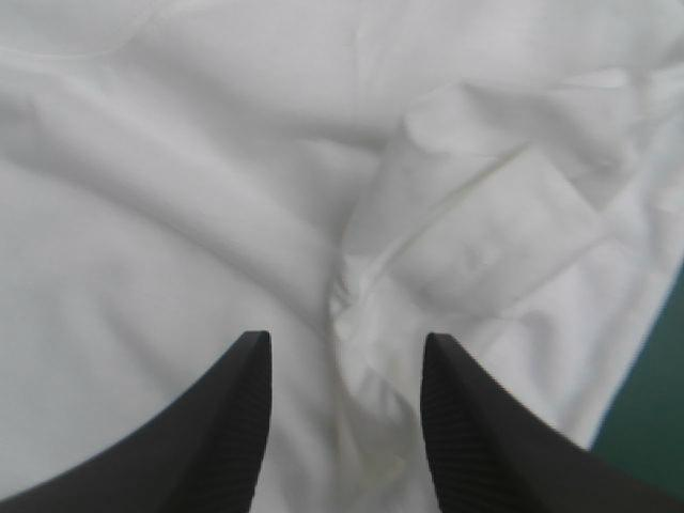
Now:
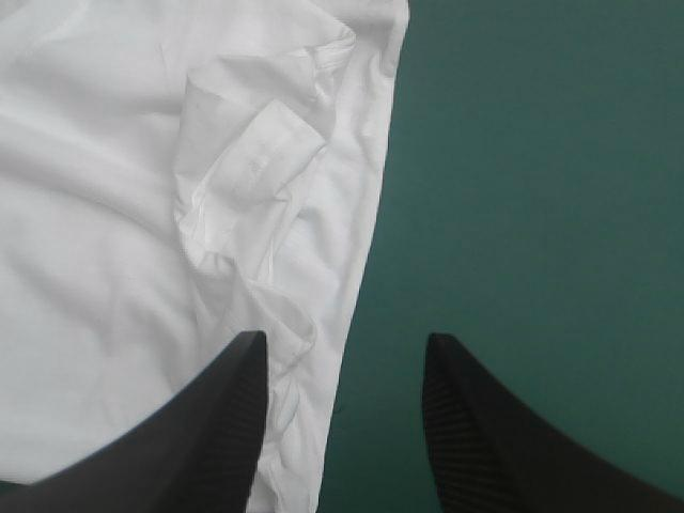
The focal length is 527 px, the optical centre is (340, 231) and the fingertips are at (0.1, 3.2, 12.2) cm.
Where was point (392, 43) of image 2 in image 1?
out of view
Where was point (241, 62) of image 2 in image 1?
[502, 93]
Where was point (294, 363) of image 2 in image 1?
out of view
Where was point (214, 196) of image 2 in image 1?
[394, 282]
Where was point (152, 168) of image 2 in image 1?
[308, 218]
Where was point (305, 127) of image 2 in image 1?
[577, 207]
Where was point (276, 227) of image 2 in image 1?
[483, 349]
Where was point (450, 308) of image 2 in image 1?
out of view
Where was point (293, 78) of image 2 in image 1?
[589, 128]
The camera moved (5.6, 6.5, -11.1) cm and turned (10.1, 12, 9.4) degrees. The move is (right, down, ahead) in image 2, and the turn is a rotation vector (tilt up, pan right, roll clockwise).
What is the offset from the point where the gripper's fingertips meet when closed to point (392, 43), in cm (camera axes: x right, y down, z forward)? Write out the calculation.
In image 1: out of view, so can't triangulate
Estimated depth ≈ 28.9 cm
Right of the camera = (x - centre x) × depth / focal length = (392 - 340) × 28.9 / 527 = 2.9 cm
Down from the camera = (y - centre y) × depth / focal length = (43 - 231) × 28.9 / 527 = -10.3 cm
Offset = (right, down, depth) - fingertips = (2.9, -10.3, 28.9) - (0.1, 3.2, 12.2) = (2.8, -13.5, 16.7) cm
Is that point where the fingertips would close? no
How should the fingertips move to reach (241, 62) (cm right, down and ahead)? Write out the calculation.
In image 1: (502, 93)
Lens distortion: small
Without the rotation = (502, 93) rotated by (-10.1, -12, -9.4) degrees = (369, 178)
Disparity in x = 369 - 241 = 128 px
Pixels from centre = 369 - 340 = 29 px
Depth = (focal length × move right - pixels from centre × move ahead) / disparity = (527 × 5.6 - 29 × (-11.1)) / 128 = (2951.2 - (-321.9)) / 128 = 3273.1 / 128 = 25.6 cm
Right of the camera = (x - centre x) × depth / focal length = (241 - 340) × 25.6 / 527 = -4.8 cm
Down from the camera = (y - centre y) × depth / focal length = (62 - 231) × 25.6 / 527 = -8.2 cm
Offset = (right, down, depth) - fingertips = (-4.8, -8.2, 25.6) - (0.1, 3.2, 12.2) = (-4.9, -11.4, 13.4) cm
Is that point where the fingertips would close? no
